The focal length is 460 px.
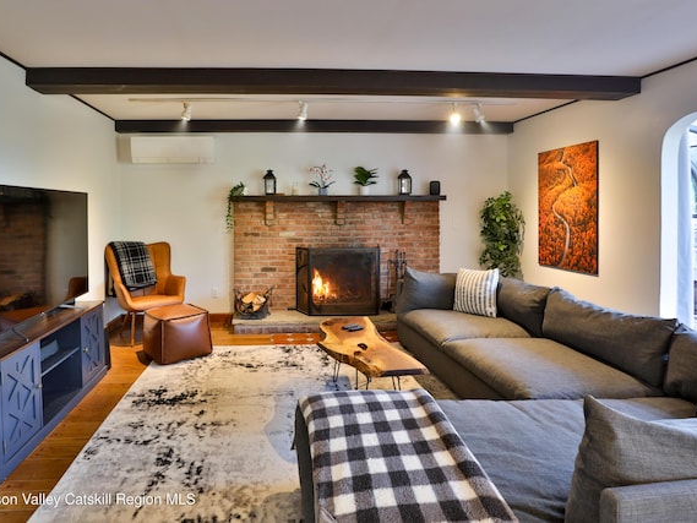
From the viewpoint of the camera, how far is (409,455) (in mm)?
1339

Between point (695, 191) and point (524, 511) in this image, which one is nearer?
point (524, 511)

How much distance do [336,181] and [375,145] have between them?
651 millimetres

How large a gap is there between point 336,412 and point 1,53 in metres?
3.29

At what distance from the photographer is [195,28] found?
2.72 metres

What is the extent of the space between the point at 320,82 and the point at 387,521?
310 centimetres

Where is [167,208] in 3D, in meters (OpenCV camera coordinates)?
(-2.11, -0.61, 5.45)

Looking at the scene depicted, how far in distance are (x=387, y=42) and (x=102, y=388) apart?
3.12 meters

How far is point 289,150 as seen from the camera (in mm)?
5515

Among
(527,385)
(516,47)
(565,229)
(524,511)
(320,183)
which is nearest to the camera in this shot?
(524,511)

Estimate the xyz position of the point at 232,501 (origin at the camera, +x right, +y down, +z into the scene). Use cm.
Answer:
(-50, 103, 201)

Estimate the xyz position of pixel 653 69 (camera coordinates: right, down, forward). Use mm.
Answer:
(2288, -1442, 3437)

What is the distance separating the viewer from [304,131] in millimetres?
5426

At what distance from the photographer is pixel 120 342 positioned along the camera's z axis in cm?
464

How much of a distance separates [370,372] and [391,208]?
339 centimetres

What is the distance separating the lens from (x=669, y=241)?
3.55 metres

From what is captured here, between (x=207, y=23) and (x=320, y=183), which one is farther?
(x=320, y=183)

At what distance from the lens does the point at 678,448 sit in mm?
1027

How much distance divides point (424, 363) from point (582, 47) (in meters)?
2.53

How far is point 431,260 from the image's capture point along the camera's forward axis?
18.8 feet

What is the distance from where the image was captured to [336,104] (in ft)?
15.0

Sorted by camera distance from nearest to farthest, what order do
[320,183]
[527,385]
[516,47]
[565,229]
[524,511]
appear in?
[524,511] → [527,385] → [516,47] → [565,229] → [320,183]

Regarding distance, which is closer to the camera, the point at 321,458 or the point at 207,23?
the point at 321,458
